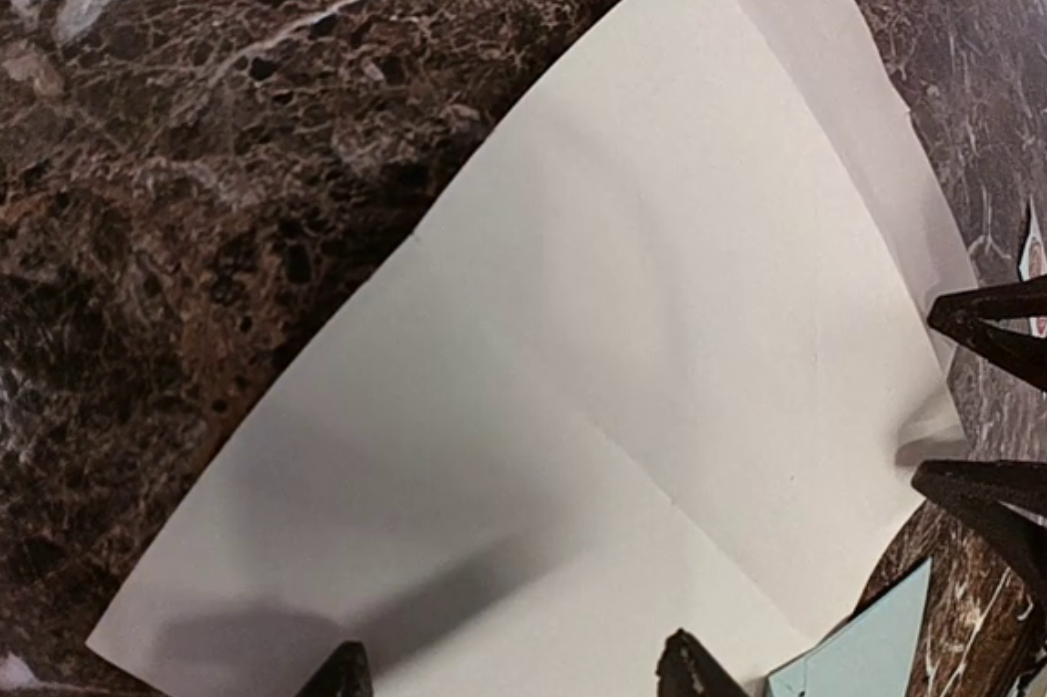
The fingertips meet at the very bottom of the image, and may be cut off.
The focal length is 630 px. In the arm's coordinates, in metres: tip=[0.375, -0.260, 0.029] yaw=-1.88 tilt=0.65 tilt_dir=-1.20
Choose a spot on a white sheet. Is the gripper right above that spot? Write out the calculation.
White sheet: at (610, 416)
Spot straight below the gripper: (476, 633)
Offset right in the image ≈ 0.029 m
Offset up in the image ≈ 0.038 m
Image right, in the arm's axes = (cos(yaw), sin(yaw)) = (cos(-1.88), sin(-1.88)) = (-0.304, -0.953)
Image up, in the arm's axes = (-sin(yaw), cos(yaw)) = (0.953, -0.304)
Move = offset right · image right + offset up · image up = 0.029 · (-0.304, -0.953) + 0.038 · (0.953, -0.304) = (0.027, -0.039) m
Target = tip + move = (0.375, -0.260) + (0.027, -0.039) = (0.402, -0.299) m
Length of the move = √(0.027² + (-0.039)²) = 0.047 m
Lined up (within 0.02 m)? 0.047 ≥ 0.02, so no
